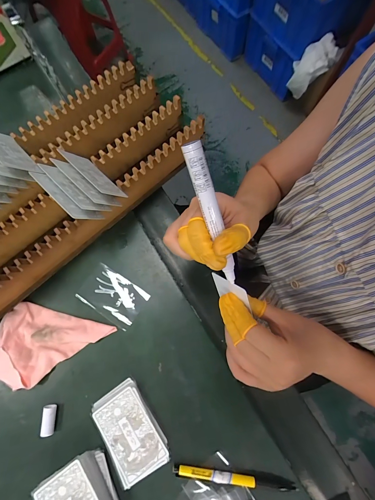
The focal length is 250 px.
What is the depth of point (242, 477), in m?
0.27
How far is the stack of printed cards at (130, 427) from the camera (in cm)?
28.8
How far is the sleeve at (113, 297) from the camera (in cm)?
33.6
